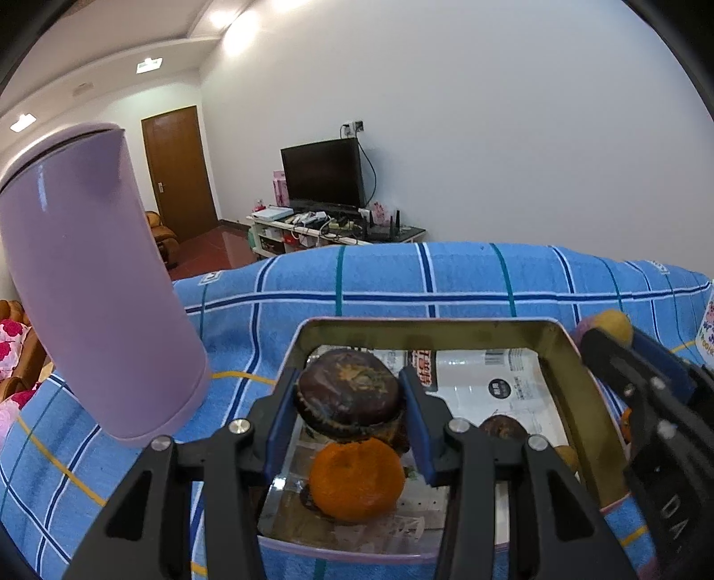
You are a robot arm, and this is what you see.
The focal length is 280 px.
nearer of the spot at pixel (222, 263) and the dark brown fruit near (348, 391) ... The dark brown fruit near (348, 391)
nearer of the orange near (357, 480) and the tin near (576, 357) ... The orange
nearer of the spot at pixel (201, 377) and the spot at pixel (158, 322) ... The spot at pixel (158, 322)
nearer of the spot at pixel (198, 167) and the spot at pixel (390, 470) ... The spot at pixel (390, 470)
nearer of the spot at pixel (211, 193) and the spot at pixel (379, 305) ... The spot at pixel (379, 305)
